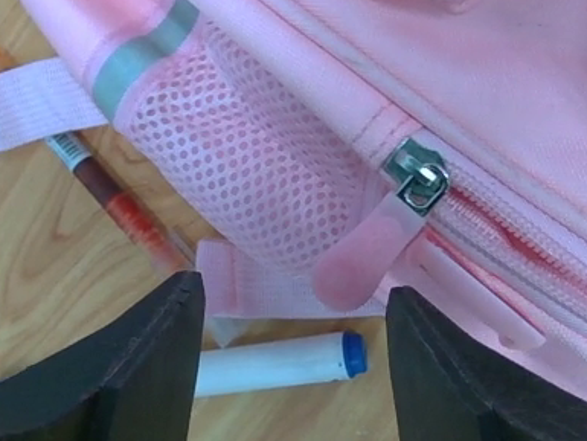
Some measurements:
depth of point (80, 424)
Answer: 6.9 cm
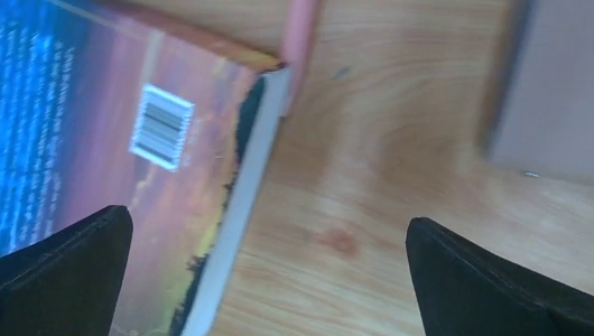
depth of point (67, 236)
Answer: 11.2 cm
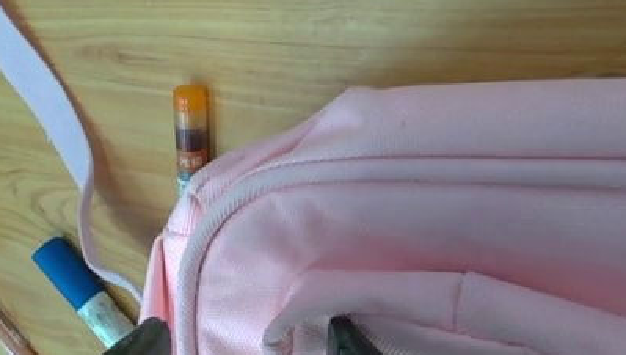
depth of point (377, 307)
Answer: 13.8 cm
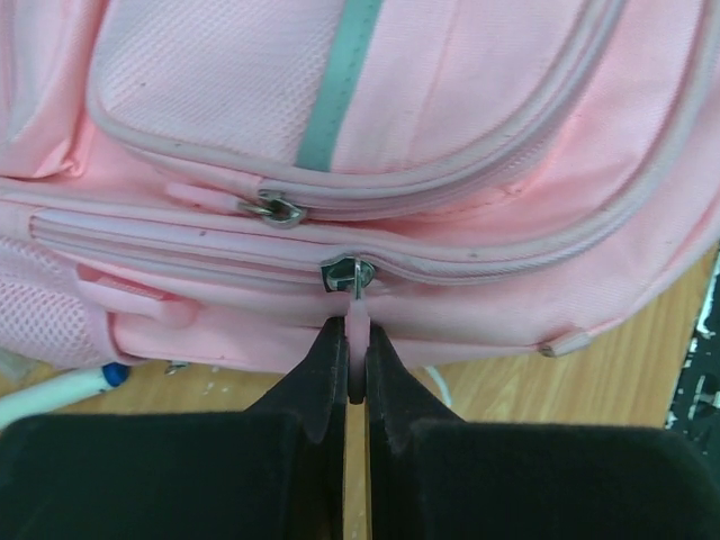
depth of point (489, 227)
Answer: 13.4 cm
